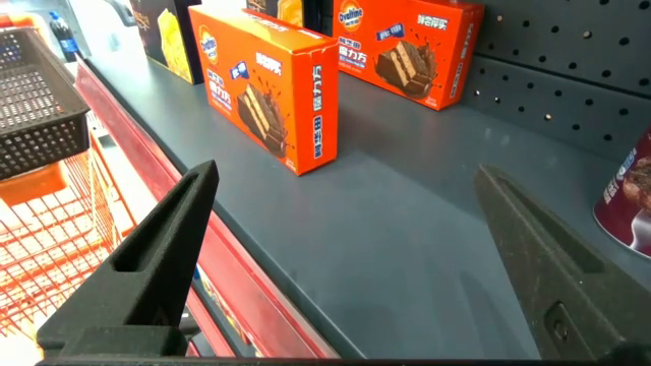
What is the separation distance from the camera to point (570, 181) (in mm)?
275

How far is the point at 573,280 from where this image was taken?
0.07 m

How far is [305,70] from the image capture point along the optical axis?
22.3 cm

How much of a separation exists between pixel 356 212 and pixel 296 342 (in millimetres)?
97

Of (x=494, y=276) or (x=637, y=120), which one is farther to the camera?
(x=637, y=120)

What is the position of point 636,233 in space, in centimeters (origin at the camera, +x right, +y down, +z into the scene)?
(20.6, 3.3, 21.7)

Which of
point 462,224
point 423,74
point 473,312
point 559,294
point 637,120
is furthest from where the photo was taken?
point 423,74

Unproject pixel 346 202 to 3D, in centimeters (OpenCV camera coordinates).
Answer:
(1.7, 1.5, 25.2)

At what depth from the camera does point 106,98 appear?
0.38 m

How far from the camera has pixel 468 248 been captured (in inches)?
8.67

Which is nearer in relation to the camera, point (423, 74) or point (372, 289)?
point (372, 289)

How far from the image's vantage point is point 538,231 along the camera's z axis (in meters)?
0.09

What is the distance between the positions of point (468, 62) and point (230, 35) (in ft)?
0.84

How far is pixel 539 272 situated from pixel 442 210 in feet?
0.54

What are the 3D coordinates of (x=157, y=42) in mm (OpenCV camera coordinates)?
(-218, -185, 432)

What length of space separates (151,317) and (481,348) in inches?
6.55

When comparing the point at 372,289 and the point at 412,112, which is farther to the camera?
the point at 412,112

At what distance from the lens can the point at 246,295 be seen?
22.0 centimetres

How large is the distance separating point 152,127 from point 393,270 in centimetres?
27.1

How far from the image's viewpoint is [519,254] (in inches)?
3.71

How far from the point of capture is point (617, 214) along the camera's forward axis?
0.736 feet

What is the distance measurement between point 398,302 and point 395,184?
10.4cm

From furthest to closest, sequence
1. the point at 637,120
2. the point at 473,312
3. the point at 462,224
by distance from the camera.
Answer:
the point at 637,120 > the point at 462,224 > the point at 473,312
